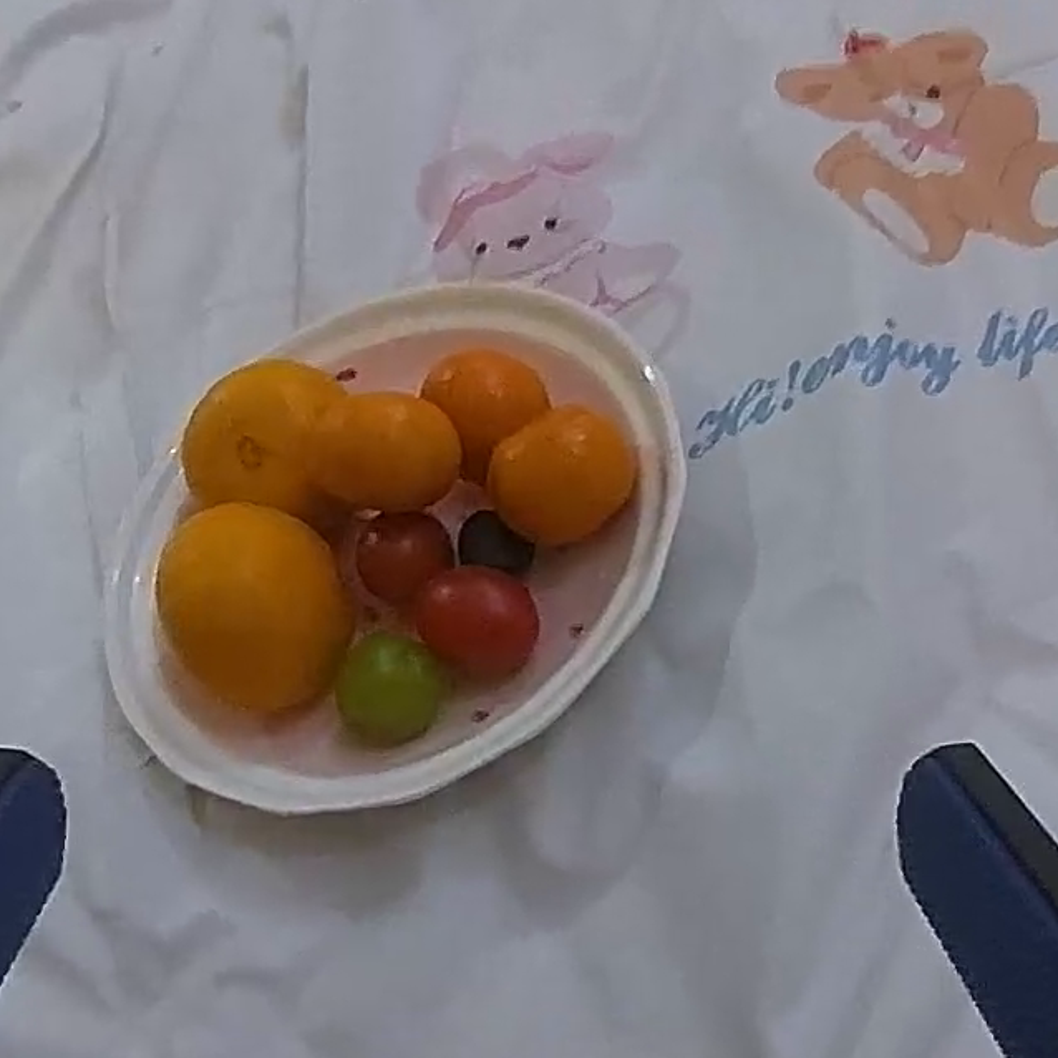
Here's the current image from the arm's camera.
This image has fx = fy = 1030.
[request] What's the depth to the plate in centimeters? Number only.
[reply] 28.6
[request] What width must the gripper clear to close on the red cherry tomato located at (x=480, y=617) in centimeters? Number only.
[reply] 3.6
[request] width check, the green fruit located at (x=387, y=684) vs 7.5 cm: is it wider
Yes or no?
[reply] no
[request] Tell me the distance from the viewpoint to the red cherry tomato located at (x=480, y=617). Report lengths in centimeters. Number only.
[reply] 28.1
